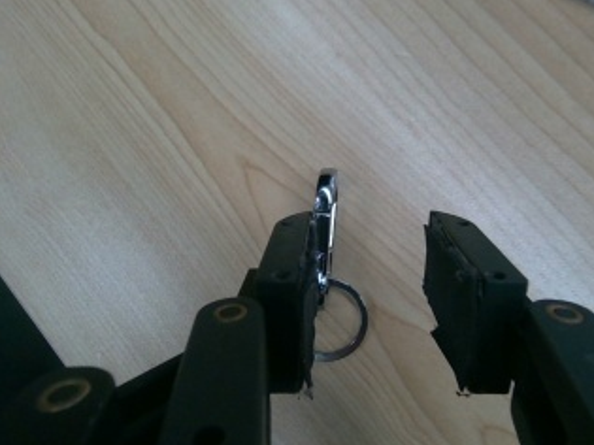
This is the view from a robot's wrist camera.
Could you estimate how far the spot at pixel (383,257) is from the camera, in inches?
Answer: About 6 in.
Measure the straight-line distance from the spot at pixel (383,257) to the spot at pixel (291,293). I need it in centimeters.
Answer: Estimated: 8 cm.
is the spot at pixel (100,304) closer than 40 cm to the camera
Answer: Yep.
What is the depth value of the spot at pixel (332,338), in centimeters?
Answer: Depth: 15 cm.
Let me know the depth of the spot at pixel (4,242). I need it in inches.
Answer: Estimated at 7 in.
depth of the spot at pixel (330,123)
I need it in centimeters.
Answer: I'd estimate 16 cm.
